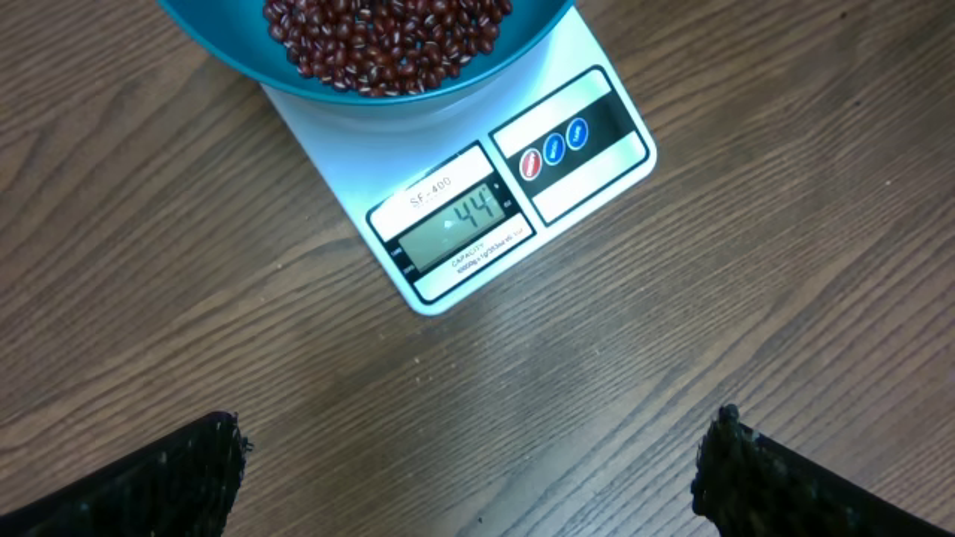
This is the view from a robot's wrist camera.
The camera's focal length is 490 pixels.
**Width of the display at pixel 466,218 please.**
About 2.0 centimeters across.

**How long is the display at pixel 466,218 in actual size?**
About 5.3 centimeters.

